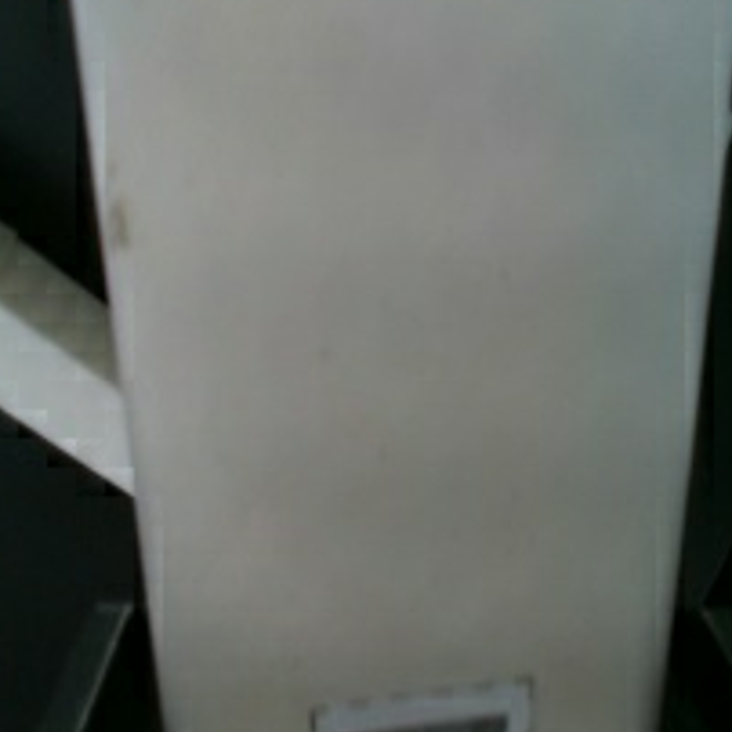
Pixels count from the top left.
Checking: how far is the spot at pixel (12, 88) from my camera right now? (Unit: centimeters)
20.0 cm.
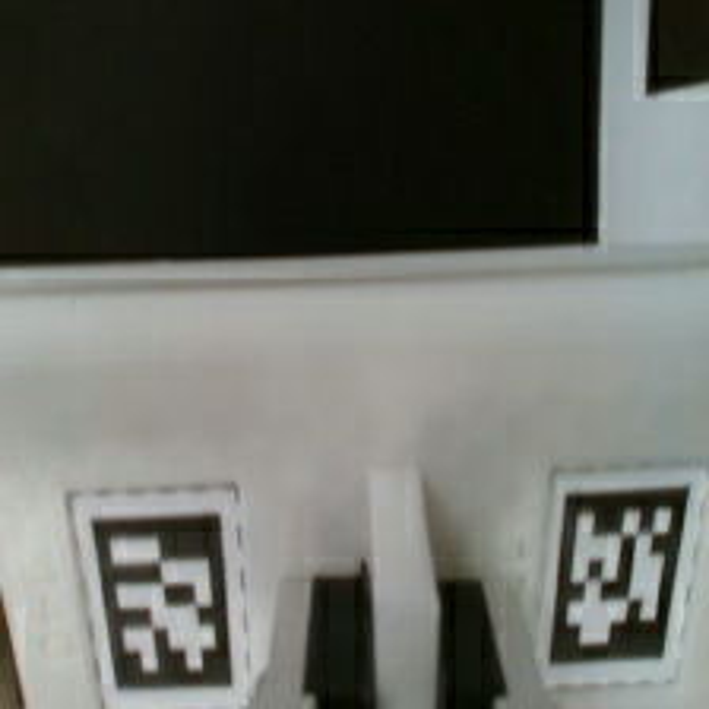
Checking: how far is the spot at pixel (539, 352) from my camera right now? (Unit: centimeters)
7.0 cm.
